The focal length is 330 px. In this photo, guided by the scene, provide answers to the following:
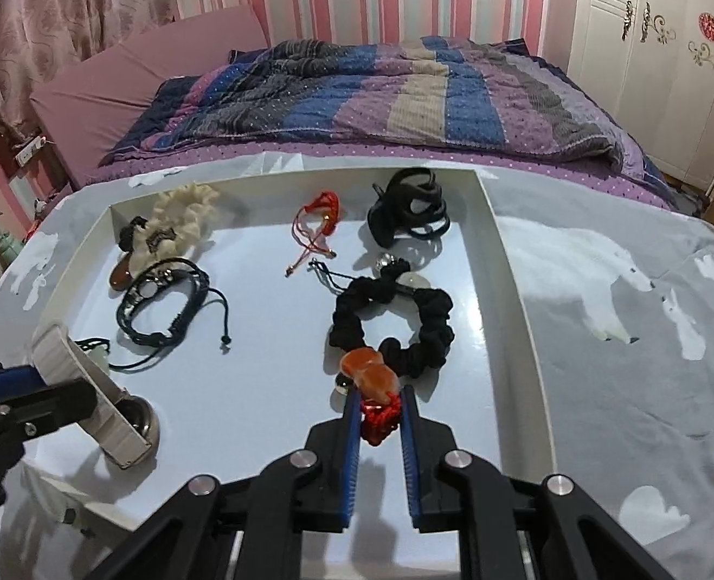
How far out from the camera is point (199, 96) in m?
1.190

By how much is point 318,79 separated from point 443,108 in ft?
2.078

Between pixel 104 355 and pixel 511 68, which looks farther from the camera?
pixel 511 68

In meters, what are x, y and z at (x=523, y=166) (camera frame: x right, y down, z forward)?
(0.427, -0.330, 0.751)

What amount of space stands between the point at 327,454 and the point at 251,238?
7.52 inches

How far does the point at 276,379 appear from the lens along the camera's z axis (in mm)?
170

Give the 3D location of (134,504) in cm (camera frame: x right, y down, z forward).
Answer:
(-12.5, 11.4, 12.4)

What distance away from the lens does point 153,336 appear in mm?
182

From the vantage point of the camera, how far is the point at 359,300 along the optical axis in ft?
0.599

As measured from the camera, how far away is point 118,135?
3.765 feet

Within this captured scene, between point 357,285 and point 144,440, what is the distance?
0.146 meters

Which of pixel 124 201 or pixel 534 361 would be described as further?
pixel 124 201

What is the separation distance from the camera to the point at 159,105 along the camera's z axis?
1.195 m

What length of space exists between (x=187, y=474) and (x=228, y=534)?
0.332 feet

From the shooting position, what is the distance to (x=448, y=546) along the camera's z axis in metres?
0.110

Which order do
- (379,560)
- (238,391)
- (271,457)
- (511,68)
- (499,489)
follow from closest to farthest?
(499,489) < (379,560) < (271,457) < (238,391) < (511,68)

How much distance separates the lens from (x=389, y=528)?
119 mm
